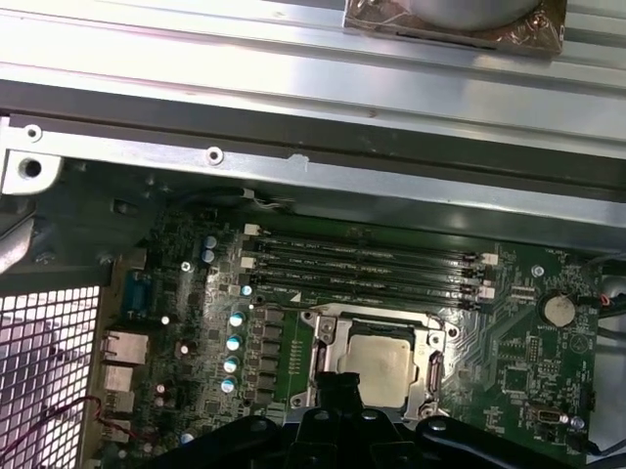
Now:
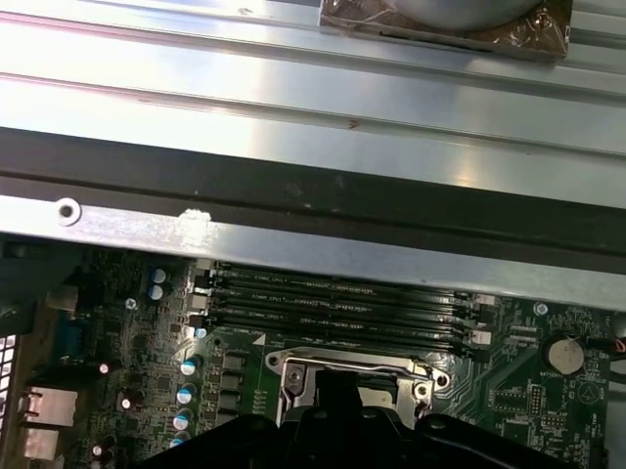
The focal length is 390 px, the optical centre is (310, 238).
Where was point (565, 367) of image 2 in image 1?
[559, 321]
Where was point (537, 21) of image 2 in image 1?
[535, 22]
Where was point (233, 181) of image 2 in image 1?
[324, 135]
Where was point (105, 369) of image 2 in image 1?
[166, 321]
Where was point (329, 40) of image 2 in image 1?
[351, 40]
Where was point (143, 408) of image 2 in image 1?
[196, 356]
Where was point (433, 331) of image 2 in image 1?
[445, 289]
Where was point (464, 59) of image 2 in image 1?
[470, 55]
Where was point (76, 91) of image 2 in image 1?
[132, 85]
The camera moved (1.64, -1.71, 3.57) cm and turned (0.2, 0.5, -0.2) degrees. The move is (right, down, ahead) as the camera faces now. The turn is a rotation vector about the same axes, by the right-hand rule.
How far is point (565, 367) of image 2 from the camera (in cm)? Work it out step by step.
Same point in image 1: (559, 321)
Lens distortion: small
Corrected for the turn = (559, 321) rotated by (-0.2, -0.5, 0.2) degrees = (554, 323)
Shift in y = 323 - 367 = -44 px
Pixels from centre = 323 - 238 = 85 px
Depth = (focal length * move down - pixels from centre * move ahead) / shift = (390 * (-1.71) - 85 * 3.57) / (-44) = (-666.9 - 303.45) / (-44) = -970.35 / (-44) = 22.1 cm
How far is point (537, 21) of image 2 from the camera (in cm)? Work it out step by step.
Same point in image 1: (535, 22)
Lens distortion: small
Corrected for the turn = (535, 22) rotated by (-0.2, -0.5, 0.2) degrees = (531, 26)
Shift in x = 531 - 537 = -6 px, too small to triangulate
Depth ≈ 24.4 cm
